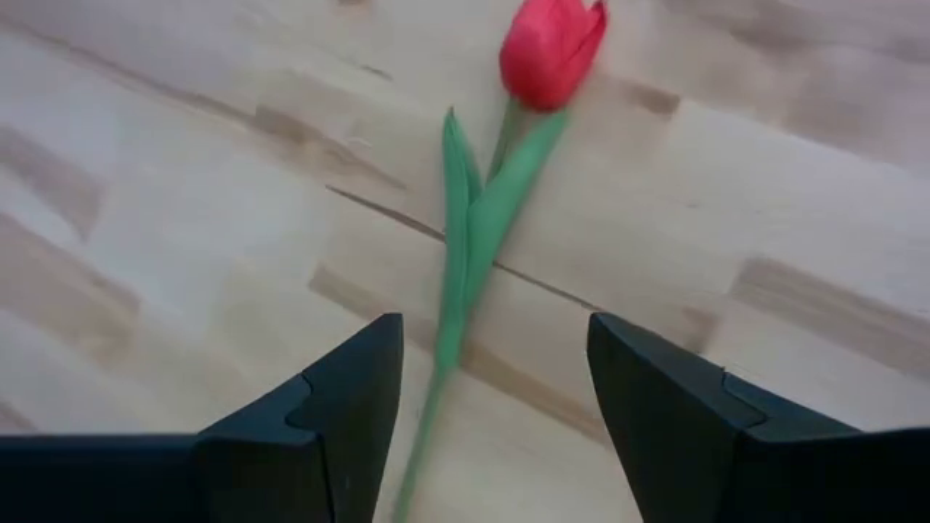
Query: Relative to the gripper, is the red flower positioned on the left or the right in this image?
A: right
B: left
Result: A
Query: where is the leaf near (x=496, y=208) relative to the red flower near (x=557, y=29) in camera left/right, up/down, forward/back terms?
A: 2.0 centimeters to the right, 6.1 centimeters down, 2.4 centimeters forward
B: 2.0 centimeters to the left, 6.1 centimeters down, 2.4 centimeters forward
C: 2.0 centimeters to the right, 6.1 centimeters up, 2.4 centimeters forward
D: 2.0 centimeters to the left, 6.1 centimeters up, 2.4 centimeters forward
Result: B
